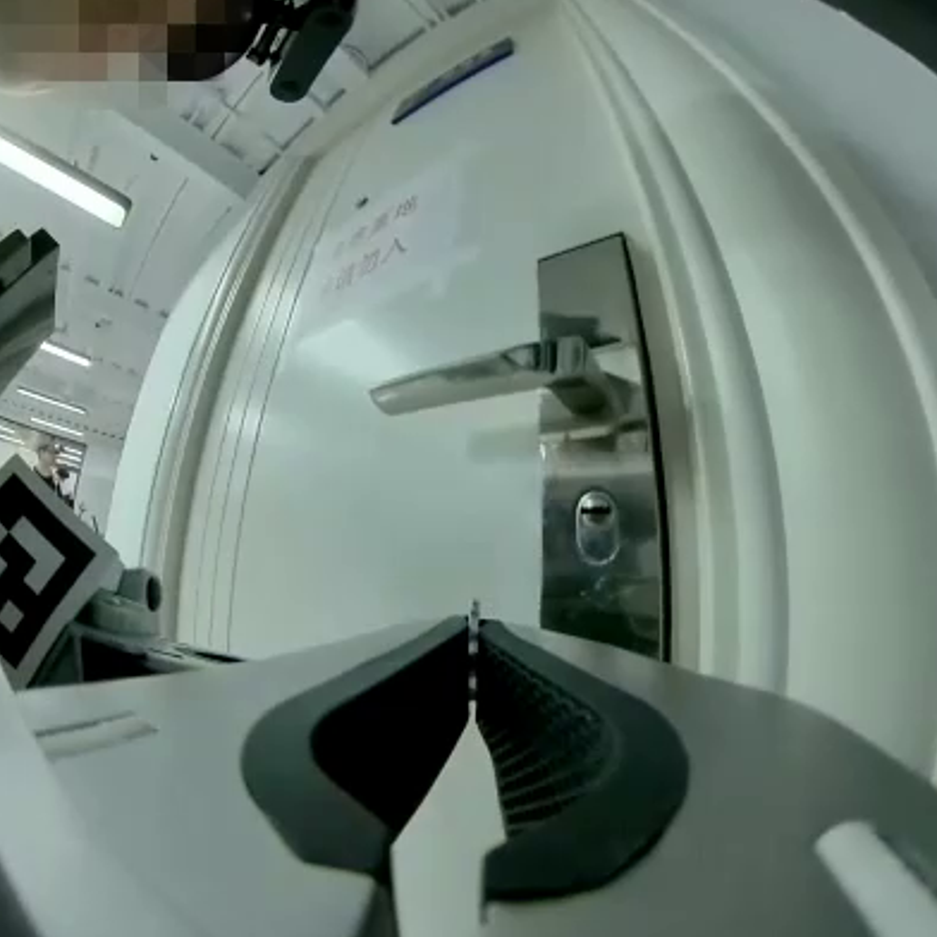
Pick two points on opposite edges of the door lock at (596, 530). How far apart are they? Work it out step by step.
Real span: about 4.1 cm
Opposite edges: (596, 488), (596, 567)
Span in the image = 567 - 488 = 79 px
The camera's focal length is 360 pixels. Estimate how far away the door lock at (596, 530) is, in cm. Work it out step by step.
Distance from the camera = focal length * real span / span in the image = 360 * 4.1 / 79 = 18.7 cm
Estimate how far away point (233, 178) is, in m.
1.35
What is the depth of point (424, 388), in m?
0.20
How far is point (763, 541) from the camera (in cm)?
12.0
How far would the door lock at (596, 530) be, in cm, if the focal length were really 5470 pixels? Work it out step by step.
Distance from the camera = focal length * real span / span in the image = 5470 * 4.1 / 79 = 283.9 cm
